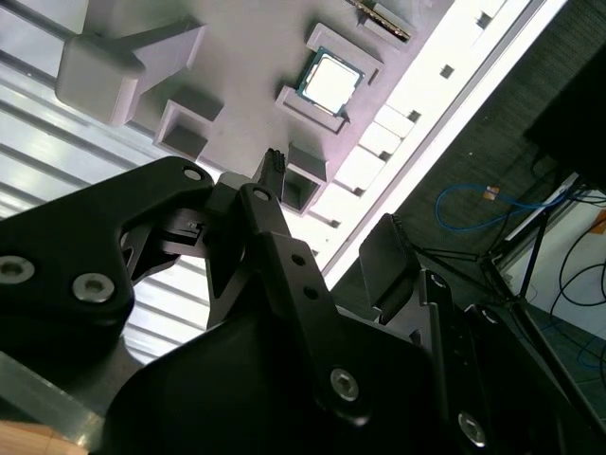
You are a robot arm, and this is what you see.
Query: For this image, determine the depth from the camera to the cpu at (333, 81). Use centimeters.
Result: About 27.2 cm.
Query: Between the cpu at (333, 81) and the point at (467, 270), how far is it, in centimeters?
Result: About 134.1 cm.
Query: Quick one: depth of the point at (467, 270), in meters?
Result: About 1.433 m.
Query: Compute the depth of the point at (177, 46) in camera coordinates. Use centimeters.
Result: About 22.8 cm.
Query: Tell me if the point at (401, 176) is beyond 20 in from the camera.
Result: No.
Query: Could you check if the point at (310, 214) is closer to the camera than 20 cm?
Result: No.
